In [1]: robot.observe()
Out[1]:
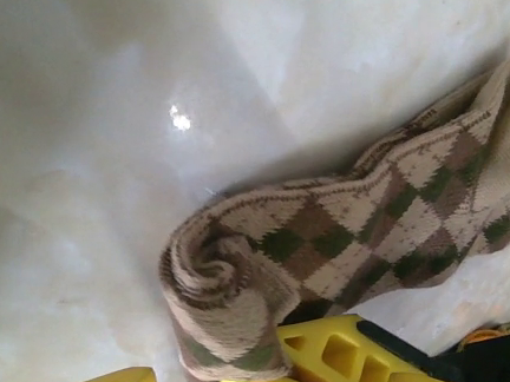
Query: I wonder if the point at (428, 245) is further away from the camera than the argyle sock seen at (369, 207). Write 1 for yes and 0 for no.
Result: 1
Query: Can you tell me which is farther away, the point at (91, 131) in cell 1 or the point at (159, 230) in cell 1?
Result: The point at (159, 230) in cell 1.
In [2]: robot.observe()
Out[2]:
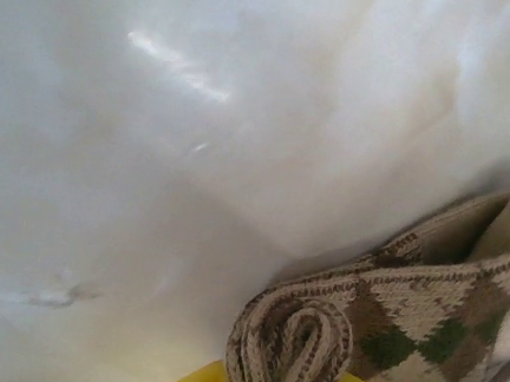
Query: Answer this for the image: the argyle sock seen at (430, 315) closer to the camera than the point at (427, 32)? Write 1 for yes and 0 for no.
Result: 0
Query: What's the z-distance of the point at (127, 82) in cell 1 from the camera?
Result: Approx. 8.6 cm.
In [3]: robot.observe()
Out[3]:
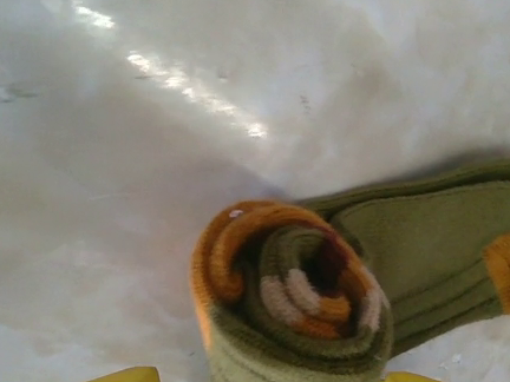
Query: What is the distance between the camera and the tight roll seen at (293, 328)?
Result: Approx. 10.5 cm.
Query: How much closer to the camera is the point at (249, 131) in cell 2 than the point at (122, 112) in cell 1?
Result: 2.1 cm.
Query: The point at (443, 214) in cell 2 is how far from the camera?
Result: Approx. 10.3 cm.
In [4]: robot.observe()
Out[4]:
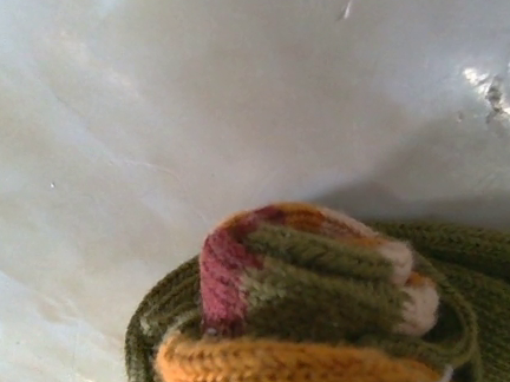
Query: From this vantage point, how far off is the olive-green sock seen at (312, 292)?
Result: Approx. 5.8 cm.
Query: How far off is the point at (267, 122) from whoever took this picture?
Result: Approx. 7.2 cm.
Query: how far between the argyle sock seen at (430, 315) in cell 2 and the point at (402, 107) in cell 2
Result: Approx. 4.5 cm.
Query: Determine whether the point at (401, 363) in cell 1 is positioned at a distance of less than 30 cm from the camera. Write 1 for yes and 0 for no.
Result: 1
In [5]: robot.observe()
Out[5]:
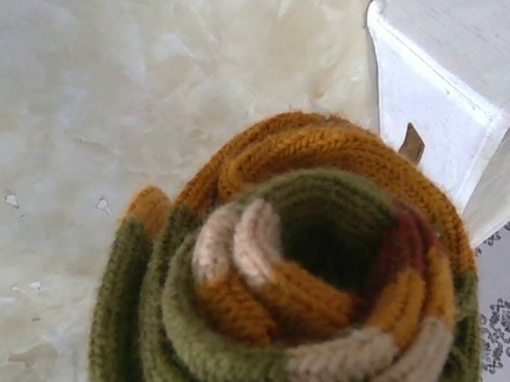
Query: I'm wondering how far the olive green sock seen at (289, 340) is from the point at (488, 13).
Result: Approx. 25.3 cm.
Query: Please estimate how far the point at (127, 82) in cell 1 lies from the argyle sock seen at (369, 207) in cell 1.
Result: Approx. 7.8 cm.
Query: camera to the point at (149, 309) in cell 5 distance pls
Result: Approx. 6.1 cm.
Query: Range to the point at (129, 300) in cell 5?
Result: Approx. 6.4 cm.
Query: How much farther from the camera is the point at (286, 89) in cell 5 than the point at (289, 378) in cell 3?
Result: 18.8 cm.
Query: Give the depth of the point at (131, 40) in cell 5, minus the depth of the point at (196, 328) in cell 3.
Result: 6.1 cm.
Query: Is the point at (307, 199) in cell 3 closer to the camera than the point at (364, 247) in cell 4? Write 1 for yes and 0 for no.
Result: 0
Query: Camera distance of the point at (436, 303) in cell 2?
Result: Approx. 9.5 cm.
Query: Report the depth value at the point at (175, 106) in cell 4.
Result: Approx. 7.2 cm.
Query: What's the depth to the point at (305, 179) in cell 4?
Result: Approx. 7.7 cm.
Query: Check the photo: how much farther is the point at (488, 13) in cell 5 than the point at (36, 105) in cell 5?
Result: Approx. 5.1 cm.
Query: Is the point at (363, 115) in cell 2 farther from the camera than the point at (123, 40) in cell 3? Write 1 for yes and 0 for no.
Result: 0
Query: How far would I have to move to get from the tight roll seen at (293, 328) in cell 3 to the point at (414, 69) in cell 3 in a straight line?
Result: Approx. 8.7 cm.
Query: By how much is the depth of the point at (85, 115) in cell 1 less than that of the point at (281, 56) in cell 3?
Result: 3.3 cm.
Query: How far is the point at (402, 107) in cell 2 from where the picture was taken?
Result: Approx. 8.1 cm.
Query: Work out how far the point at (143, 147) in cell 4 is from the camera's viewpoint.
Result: Approx. 7.6 cm.
